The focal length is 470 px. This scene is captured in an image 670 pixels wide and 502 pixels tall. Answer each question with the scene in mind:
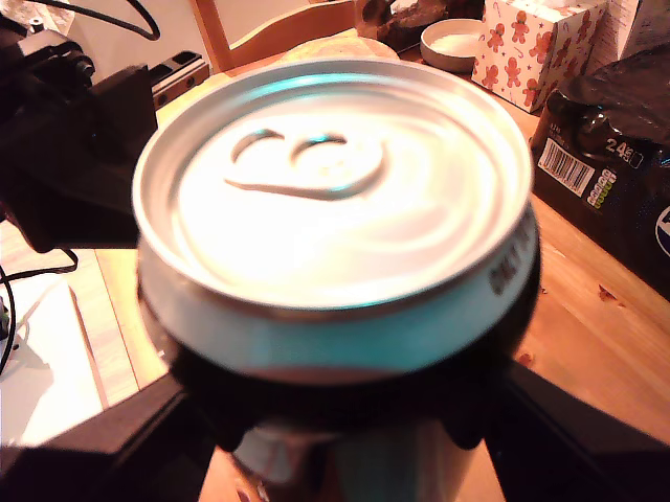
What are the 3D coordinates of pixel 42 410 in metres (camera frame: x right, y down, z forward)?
(-0.245, 0.128, 0.389)

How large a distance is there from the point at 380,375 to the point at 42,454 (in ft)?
0.147

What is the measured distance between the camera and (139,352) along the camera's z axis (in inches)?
16.87

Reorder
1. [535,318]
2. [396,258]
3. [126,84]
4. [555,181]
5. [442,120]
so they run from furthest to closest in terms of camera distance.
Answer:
[555,181] > [535,318] > [126,84] > [442,120] > [396,258]

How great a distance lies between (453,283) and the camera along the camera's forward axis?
0.234 ft

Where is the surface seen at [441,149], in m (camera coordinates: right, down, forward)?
(0.018, -0.019, 0.088)

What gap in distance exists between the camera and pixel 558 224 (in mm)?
508

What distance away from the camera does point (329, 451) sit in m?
0.075

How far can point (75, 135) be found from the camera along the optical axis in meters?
0.184

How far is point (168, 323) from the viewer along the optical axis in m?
0.076

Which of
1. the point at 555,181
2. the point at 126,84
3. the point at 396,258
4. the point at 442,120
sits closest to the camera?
the point at 396,258

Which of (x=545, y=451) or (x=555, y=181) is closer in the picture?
(x=545, y=451)

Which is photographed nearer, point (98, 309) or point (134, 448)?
point (134, 448)

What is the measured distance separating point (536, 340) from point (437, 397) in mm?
385

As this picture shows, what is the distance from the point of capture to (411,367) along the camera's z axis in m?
0.069

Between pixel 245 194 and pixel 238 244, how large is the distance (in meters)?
0.012

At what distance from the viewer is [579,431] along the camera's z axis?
8.3cm

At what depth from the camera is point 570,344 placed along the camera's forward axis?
0.416 m

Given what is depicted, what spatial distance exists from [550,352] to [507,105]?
0.382 meters

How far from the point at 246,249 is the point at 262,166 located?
19 millimetres

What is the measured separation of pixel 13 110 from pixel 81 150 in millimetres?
31

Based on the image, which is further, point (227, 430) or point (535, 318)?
point (535, 318)

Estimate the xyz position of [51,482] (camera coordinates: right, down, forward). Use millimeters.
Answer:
(-38, 30, 61)
